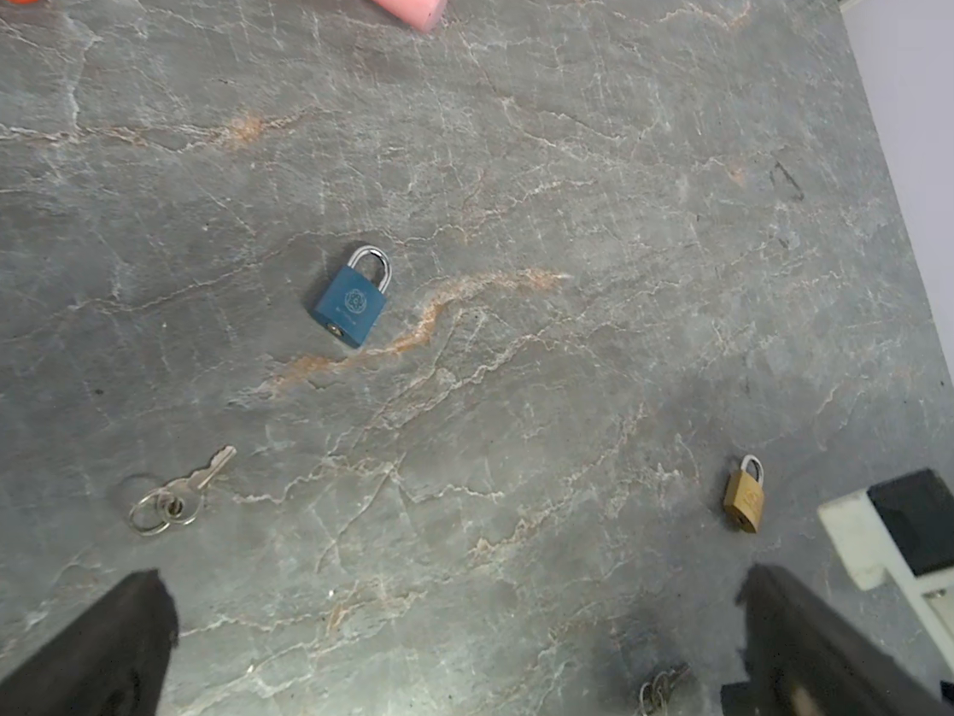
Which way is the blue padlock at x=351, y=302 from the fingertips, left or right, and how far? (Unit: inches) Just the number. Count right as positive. -1.4
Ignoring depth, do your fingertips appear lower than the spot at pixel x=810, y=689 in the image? no
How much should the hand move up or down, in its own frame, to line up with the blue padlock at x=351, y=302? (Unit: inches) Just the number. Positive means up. -1.2
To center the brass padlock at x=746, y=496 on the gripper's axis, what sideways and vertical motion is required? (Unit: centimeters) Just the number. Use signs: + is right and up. 18.1, -17.3
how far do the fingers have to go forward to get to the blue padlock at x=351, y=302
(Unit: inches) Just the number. 6.0
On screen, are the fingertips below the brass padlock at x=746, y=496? yes
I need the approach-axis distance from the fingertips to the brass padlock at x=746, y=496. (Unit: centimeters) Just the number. 18.7
